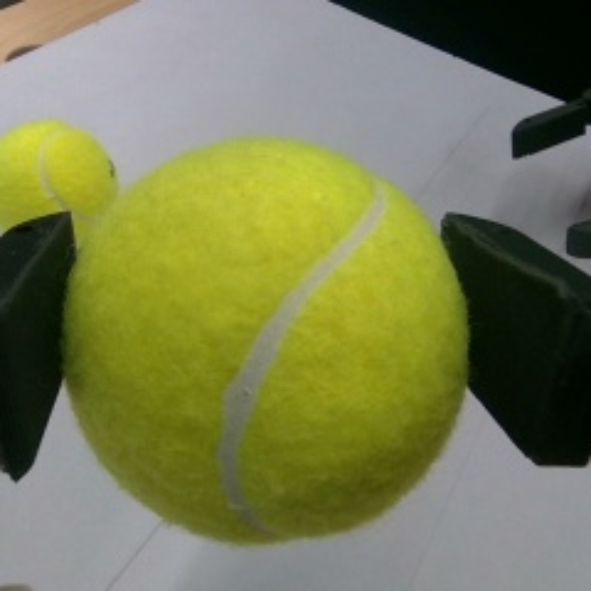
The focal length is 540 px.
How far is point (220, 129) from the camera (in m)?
0.375
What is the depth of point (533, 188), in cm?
37.8
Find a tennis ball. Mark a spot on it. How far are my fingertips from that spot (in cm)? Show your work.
Where the fingertips would meet: at (245, 272), depth ≈ 10.8 cm
Tennis ball: at (267, 355), depth ≈ 7.4 cm
Forward = object depth - fingertip depth = 7.4 - 10.8 = -3.4 cm
Right of the fingertips ≈ 0.2 cm
Down from the fingertips ≈ 1.3 cm
Distance = √(forward² + right² + down²) = √((-3.4)² + 0.2² + 1.3²) = 3.6 cm
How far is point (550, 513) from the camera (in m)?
0.235
